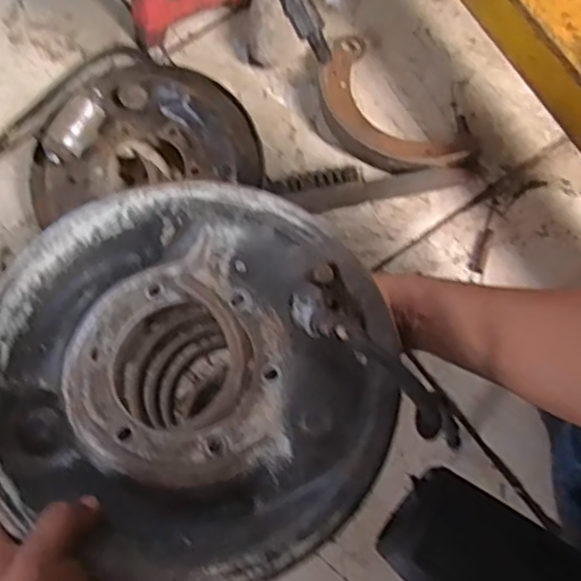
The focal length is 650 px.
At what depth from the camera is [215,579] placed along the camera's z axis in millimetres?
361

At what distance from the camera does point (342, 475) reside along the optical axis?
1.296ft

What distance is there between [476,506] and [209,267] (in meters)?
0.287

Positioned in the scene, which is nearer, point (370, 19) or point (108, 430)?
point (108, 430)

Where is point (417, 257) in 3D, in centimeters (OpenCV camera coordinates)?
(14.8, -3.8, 76.8)

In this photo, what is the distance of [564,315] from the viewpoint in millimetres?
403

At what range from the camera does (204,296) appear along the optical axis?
0.433 meters

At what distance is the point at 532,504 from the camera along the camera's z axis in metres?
0.669

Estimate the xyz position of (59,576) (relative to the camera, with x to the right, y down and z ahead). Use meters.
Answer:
(-0.122, 0.151, 0.341)

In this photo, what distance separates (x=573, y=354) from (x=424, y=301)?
0.114m

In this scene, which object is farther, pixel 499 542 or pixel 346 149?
pixel 346 149

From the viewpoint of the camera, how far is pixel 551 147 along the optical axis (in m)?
0.812

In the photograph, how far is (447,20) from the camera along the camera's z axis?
34.21 inches

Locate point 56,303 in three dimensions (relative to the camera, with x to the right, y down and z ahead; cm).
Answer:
(-16.4, 0.9, 45.4)

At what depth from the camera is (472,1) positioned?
730 millimetres

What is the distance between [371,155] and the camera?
2.581 feet

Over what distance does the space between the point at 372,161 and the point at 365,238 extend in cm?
9.5

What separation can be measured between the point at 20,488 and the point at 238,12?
71.4 cm

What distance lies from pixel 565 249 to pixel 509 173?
0.364 ft

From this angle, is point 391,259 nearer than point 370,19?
Yes

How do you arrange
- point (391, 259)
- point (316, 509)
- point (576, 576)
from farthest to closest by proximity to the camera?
point (391, 259) > point (576, 576) > point (316, 509)

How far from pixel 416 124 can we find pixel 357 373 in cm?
48.8

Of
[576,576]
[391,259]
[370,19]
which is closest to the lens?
[576,576]
